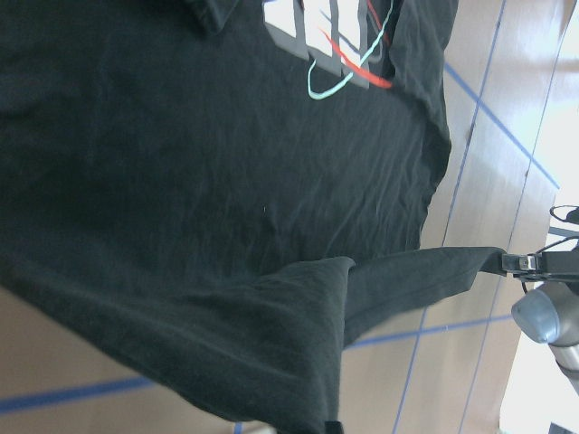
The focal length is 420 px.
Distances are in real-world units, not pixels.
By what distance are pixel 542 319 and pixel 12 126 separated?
0.624 metres

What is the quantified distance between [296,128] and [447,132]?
0.980ft

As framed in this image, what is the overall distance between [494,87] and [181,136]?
643mm

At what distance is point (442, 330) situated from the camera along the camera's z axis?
0.805 meters

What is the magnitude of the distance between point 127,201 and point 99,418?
16.2 centimetres

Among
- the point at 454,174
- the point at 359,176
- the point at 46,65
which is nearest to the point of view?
the point at 46,65

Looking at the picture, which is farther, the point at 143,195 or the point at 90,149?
the point at 143,195

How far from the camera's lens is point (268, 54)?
0.353 meters

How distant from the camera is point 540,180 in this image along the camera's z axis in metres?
1.105

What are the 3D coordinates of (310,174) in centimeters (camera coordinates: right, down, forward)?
(2.1, -4.6, 42.2)

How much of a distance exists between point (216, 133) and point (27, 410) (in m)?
0.229

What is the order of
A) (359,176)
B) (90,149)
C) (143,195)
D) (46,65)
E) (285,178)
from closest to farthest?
(46,65) < (90,149) < (143,195) < (285,178) < (359,176)

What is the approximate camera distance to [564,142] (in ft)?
4.001

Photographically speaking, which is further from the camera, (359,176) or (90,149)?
(359,176)

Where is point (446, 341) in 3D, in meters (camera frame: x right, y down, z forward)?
(0.308, 0.241, 0.830)

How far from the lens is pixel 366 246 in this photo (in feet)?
1.739

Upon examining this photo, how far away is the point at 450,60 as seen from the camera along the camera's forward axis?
0.599m

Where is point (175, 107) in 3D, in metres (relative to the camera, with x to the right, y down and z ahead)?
(-0.082, -0.081, 0.302)

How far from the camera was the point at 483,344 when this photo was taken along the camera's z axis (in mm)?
1029

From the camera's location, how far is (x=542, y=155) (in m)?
1.069

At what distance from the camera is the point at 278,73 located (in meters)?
0.364

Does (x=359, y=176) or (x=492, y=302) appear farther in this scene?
(x=492, y=302)

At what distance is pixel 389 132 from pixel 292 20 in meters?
0.201
